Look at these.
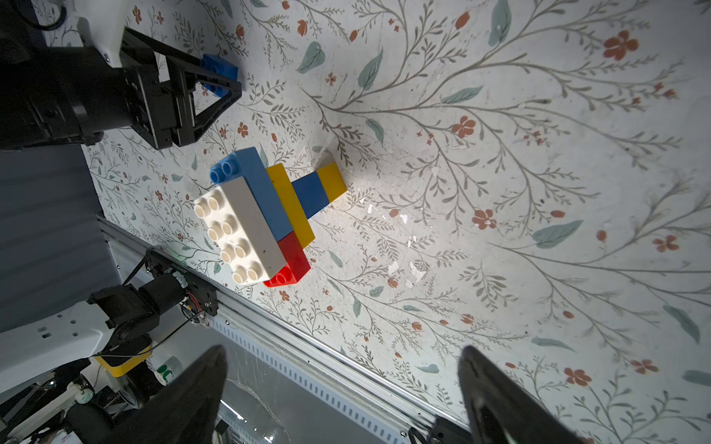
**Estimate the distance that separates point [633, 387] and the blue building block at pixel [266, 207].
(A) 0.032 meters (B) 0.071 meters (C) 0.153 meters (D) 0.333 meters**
(D) 0.333 meters

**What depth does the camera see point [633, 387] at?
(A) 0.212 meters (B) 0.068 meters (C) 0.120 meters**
(A) 0.212 meters

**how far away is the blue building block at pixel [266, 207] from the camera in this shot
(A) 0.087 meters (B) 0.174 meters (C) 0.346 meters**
(B) 0.174 meters

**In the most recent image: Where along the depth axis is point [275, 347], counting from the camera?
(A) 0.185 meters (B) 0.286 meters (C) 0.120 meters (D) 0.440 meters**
(D) 0.440 meters

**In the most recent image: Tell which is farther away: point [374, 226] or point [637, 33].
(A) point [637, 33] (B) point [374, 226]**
(B) point [374, 226]

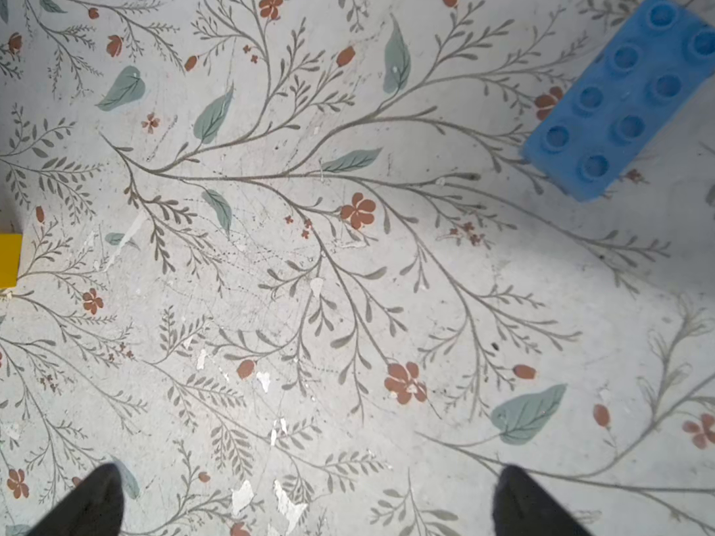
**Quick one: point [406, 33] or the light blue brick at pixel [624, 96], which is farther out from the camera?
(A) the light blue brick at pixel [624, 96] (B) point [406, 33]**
(B) point [406, 33]

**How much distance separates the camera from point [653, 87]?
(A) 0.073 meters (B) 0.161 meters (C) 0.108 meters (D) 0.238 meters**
(B) 0.161 meters

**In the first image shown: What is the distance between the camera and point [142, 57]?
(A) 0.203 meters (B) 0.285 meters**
(A) 0.203 meters

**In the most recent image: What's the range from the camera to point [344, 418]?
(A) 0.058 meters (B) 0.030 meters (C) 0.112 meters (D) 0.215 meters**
(D) 0.215 meters

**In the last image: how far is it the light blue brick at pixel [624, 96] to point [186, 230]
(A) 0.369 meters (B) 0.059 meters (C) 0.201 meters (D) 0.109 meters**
(C) 0.201 meters

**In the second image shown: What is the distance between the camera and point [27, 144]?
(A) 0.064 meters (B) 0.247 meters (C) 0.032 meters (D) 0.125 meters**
(B) 0.247 meters

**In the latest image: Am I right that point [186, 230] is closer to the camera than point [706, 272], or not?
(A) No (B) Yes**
(A) No

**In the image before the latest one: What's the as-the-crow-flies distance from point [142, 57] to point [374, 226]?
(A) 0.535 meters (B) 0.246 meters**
(B) 0.246 meters

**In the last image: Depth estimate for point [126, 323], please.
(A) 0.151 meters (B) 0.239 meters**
(B) 0.239 meters

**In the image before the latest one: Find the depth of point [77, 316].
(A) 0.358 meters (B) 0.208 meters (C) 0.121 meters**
(A) 0.358 meters

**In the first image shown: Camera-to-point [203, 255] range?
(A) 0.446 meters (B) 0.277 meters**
(A) 0.446 meters

